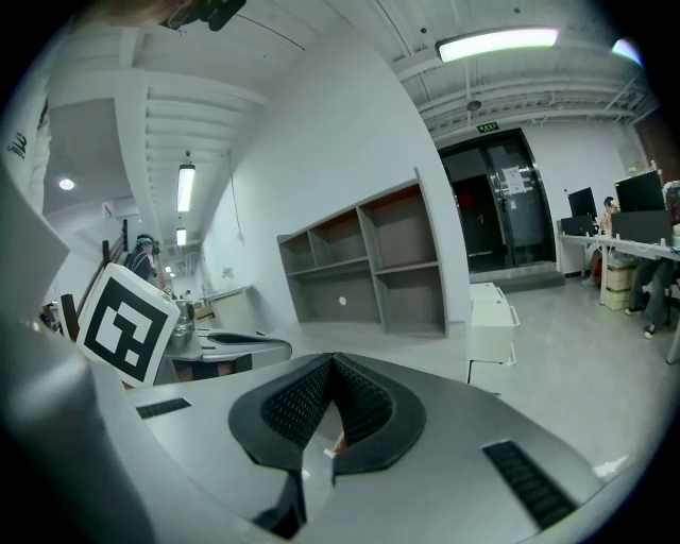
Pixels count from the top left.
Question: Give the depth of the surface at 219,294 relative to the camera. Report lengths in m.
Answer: Approximately 1.133 meters.

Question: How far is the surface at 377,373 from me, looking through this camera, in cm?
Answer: Estimated at 7.3 centimeters.

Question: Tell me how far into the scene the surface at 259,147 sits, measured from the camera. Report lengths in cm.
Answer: I'd estimate 113.4 centimeters.

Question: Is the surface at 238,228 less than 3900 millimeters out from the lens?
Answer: yes

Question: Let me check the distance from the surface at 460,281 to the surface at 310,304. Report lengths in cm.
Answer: Just about 89.5 centimeters.

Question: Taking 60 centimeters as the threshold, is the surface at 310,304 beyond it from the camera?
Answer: yes

